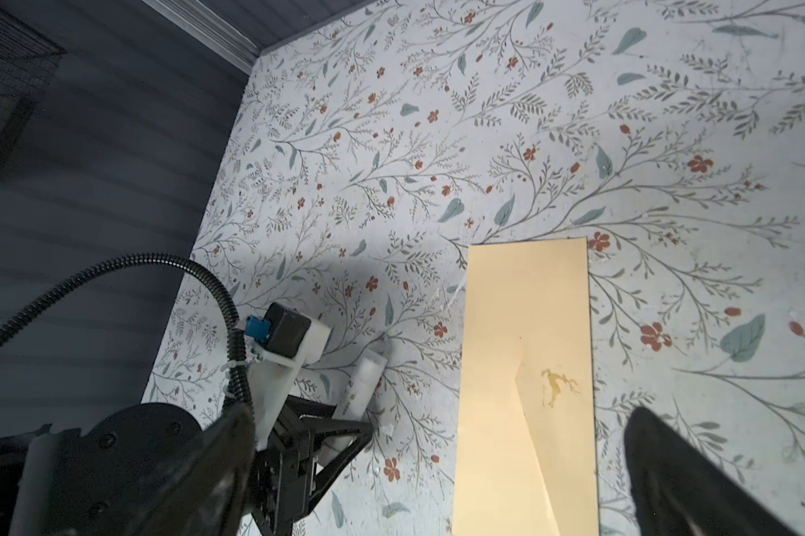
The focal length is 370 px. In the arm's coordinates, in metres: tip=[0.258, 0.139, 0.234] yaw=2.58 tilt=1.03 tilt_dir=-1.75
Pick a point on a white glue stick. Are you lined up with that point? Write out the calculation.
White glue stick: at (371, 363)
Spot straight below the gripper: (602, 412)
Offset right in the image ≈ -0.192 m
Offset up in the image ≈ 0.040 m
Image right, in the arm's axes = (cos(yaw), sin(yaw)) = (cos(2.58), sin(2.58)) = (-0.846, 0.533)
Image up, in the arm's axes = (-sin(yaw), cos(yaw)) = (-0.533, -0.846)
Move = offset right × image right + offset up × image up = -0.192 × (-0.846, 0.533) + 0.040 × (-0.533, -0.846) = (0.141, -0.136) m
New position = tip + move = (0.258, 0.139) + (0.141, -0.136) = (0.399, 0.003) m
Length of the move = √(0.141² + (-0.136)²) = 0.196 m
Lined up (within 0.02 m)? 0.196 ≥ 0.02, so no
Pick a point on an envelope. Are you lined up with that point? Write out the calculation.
Envelope: at (527, 500)
Spot straight below the gripper: (602, 412)
Offset right in the image ≈ -0.061 m
Offset up in the image ≈ -0.053 m
Image right, in the arm's axes = (cos(yaw), sin(yaw)) = (cos(2.58), sin(2.58)) = (-0.846, 0.533)
Image up, in the arm's axes = (-sin(yaw), cos(yaw)) = (-0.533, -0.846)
Move = offset right × image right + offset up × image up = -0.061 × (-0.846, 0.533) + (-0.053) × (-0.533, -0.846) = (0.080, 0.012) m
New position = tip + move = (0.258, 0.139) + (0.080, 0.012) = (0.338, 0.151) m
Length of the move = √(0.080² + 0.012²) = 0.081 m
Lined up (within 0.02 m)? 0.081 ≥ 0.02, so no
